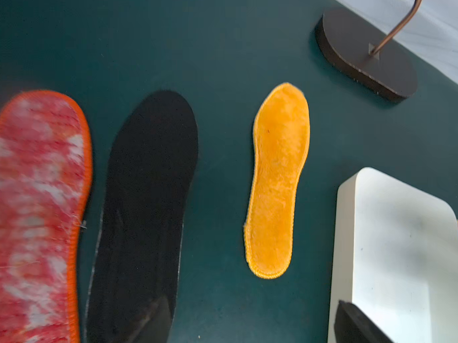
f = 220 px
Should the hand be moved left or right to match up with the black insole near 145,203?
Left, no doubt.
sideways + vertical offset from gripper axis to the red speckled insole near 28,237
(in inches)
To center the red speckled insole near 28,237 on the tool axis, the gripper moves 6.9 inches left and 0.8 inches down.
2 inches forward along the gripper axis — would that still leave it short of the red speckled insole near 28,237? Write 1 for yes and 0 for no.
1
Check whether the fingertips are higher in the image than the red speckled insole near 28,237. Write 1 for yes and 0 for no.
0.
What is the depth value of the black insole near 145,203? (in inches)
The camera is 8.2 inches from the black insole near 145,203.
